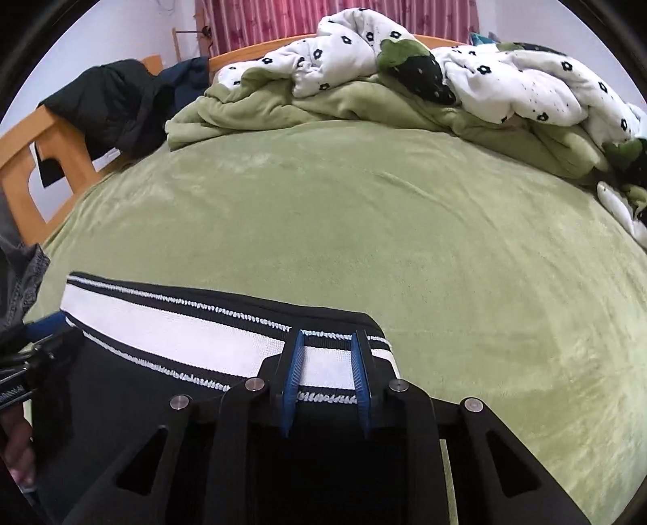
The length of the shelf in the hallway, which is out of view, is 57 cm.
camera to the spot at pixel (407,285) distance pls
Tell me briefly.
Its depth is about 0.182 meters.
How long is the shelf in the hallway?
57 cm
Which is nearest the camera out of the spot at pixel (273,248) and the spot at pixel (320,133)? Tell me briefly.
The spot at pixel (273,248) is nearer.
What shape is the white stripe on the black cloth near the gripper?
It is a long, slightly curved band.
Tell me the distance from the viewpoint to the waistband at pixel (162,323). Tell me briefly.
0.119 meters, roughly.
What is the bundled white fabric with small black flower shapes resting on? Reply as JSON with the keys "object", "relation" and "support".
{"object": "white fabric with small black flower shapes", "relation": "on", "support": "green blanket"}
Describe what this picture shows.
A gripper with dark jaws is in front of a black garment with white stripes, lying on a bed with a green cover, with patterned bedding piled at the far end and dark clothes hung over the wooden bed frame.
